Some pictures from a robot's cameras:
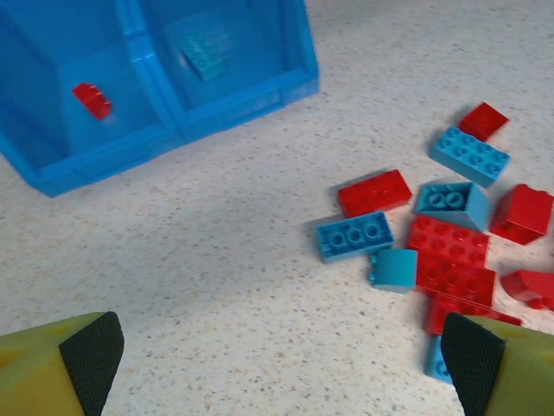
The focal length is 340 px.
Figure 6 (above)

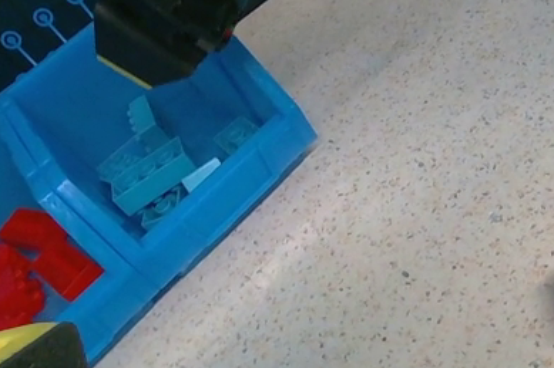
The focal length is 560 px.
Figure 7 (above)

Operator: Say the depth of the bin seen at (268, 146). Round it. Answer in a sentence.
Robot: Seen from the camera, the bin seen at (268, 146) lies at a depth of 39 cm.
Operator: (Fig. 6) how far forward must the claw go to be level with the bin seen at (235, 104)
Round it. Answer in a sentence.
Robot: In the gripper's forward direction, the gap from the tips to the bin seen at (235, 104) measures 28 cm.
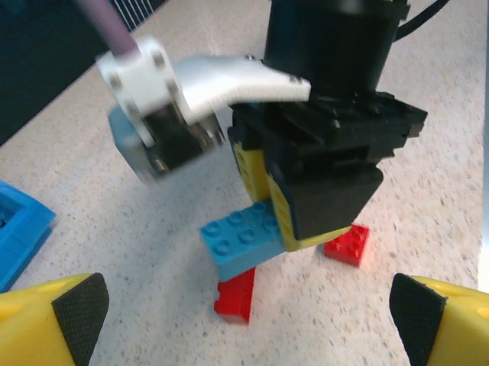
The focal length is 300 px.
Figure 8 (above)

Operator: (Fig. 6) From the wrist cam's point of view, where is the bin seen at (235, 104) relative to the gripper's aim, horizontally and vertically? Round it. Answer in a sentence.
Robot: The in-plane displacement between the gripper axis and the bin seen at (235, 104) amounts to 5 cm to the left and 1 cm up.
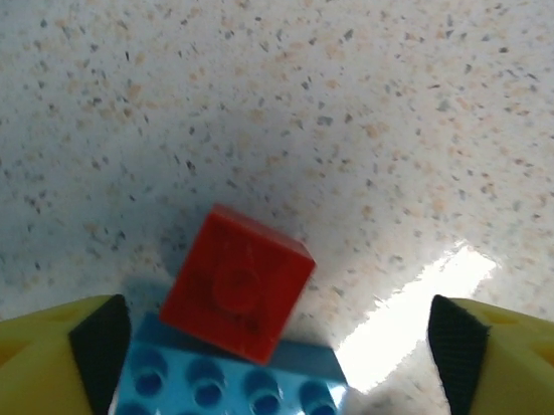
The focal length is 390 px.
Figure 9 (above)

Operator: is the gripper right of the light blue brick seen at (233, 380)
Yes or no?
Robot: yes
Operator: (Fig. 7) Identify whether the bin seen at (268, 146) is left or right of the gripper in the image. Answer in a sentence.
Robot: The side of the gripper that the bin seen at (268, 146) is on is the left.
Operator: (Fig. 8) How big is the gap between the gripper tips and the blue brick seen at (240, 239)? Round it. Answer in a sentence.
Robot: Distance from the claw tips to the blue brick seen at (240, 239) is estimated at 8 cm.
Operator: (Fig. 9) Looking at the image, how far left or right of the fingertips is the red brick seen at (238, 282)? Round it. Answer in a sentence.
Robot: The side offset from the fingertips to the red brick seen at (238, 282) works out to 1 cm to the left.
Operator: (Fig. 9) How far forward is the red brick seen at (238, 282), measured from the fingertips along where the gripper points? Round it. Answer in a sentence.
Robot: The forward offset of the red brick seen at (238, 282) from the gripper's fingertips along the gripper's axis is 1 cm.
